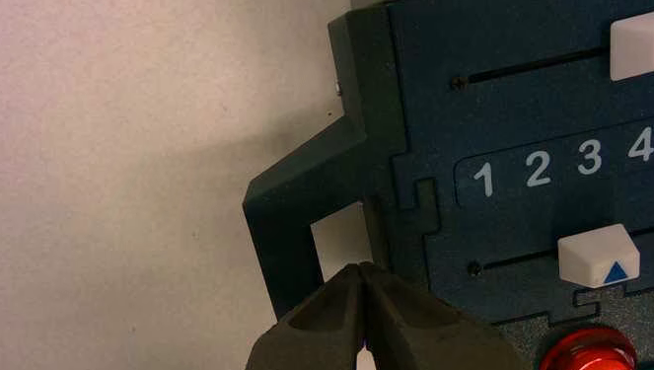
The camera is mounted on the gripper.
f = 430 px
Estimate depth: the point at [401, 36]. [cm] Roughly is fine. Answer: Roughly 10 cm.
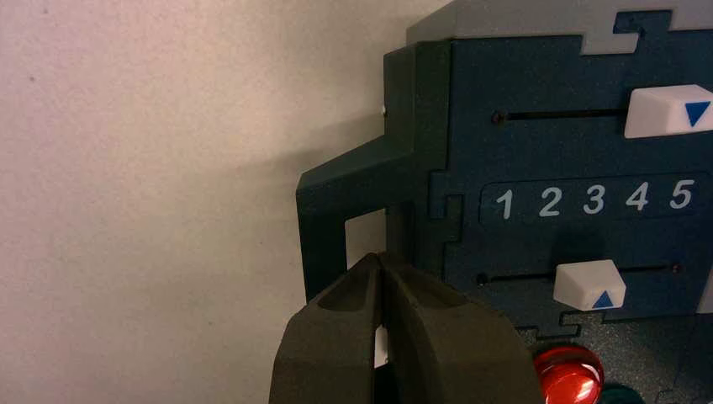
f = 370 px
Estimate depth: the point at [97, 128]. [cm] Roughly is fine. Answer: Roughly 18 cm.
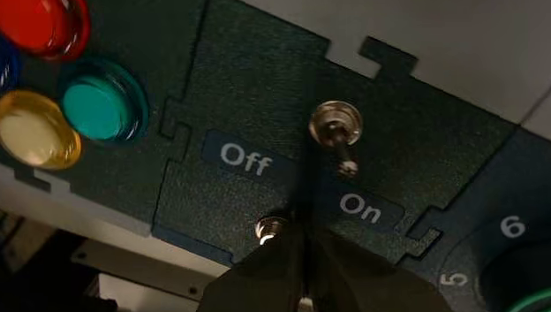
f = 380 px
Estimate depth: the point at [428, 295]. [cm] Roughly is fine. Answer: Roughly 8 cm.
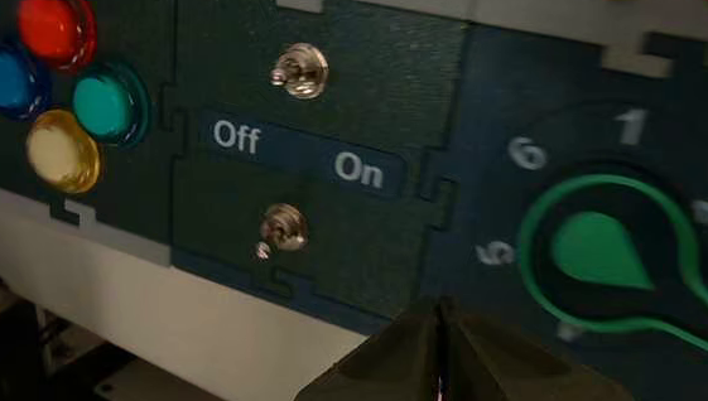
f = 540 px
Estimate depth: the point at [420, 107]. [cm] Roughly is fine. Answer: Roughly 16 cm.
